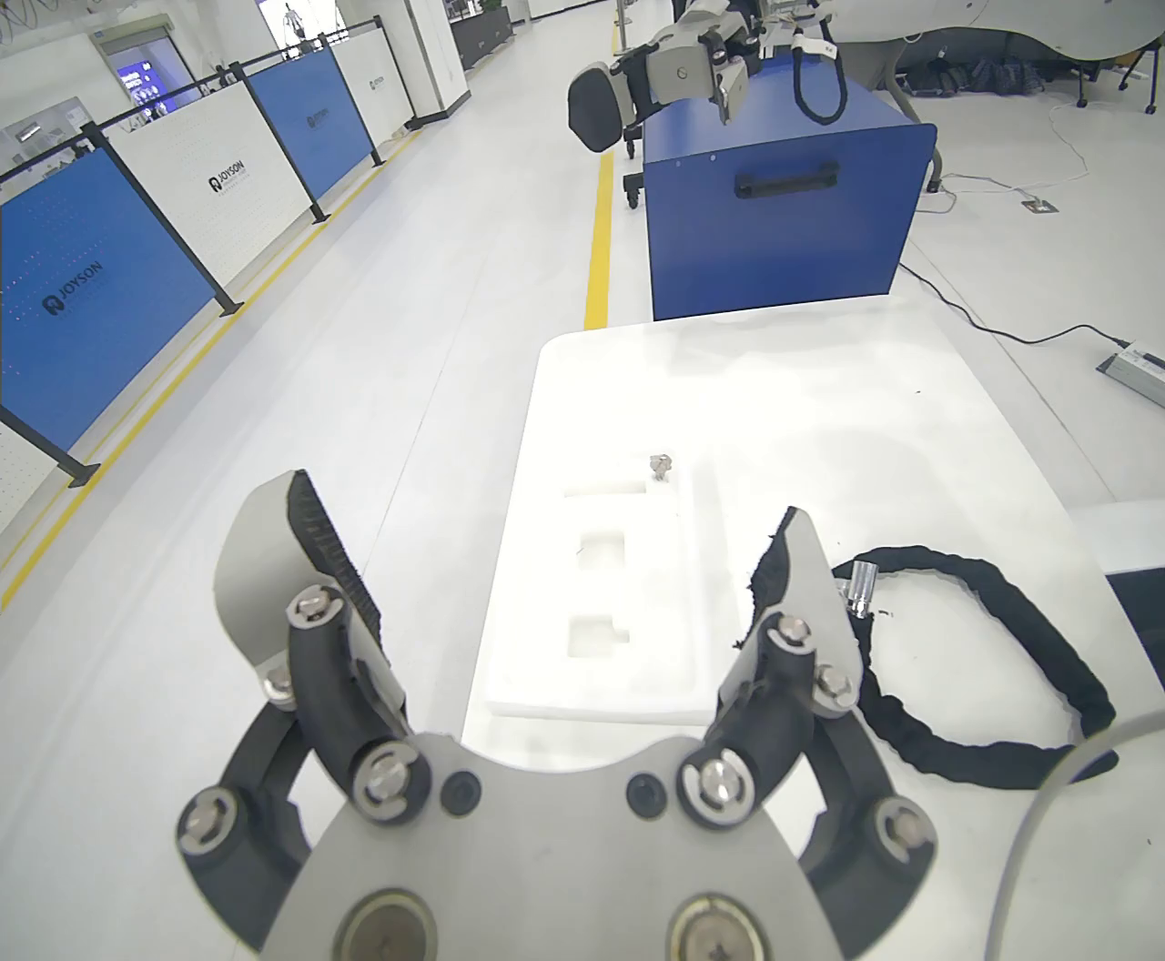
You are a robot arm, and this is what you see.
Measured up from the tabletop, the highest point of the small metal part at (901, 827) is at 34.3 cm.
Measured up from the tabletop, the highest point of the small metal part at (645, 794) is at 35.4 cm.
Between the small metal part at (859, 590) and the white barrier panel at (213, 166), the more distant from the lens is the white barrier panel.
